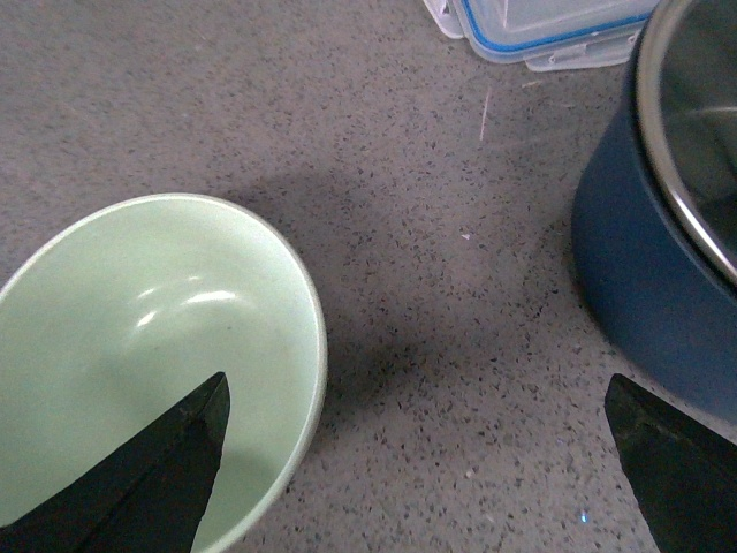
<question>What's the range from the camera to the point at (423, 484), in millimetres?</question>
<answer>172mm</answer>
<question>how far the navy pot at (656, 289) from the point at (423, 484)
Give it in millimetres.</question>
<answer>105mm</answer>
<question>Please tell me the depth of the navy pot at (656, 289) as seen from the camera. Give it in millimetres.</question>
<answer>134mm</answer>
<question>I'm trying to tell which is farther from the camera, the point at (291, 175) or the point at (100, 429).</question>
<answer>The point at (291, 175)</answer>
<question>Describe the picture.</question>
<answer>A pale green bowl, a dark navy pot-like vessel and part of a clear container with a blue seal sit on a speckled grey surface, with two black gripper fingers at the lower edges.</answer>
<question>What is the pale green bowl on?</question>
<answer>The pale green bowl is on a speckled grey surface.</answer>
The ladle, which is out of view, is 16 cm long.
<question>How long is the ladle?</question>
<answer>The ladle is 16 cm long.</answer>
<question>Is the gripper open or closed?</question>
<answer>The gripper is open.</answer>
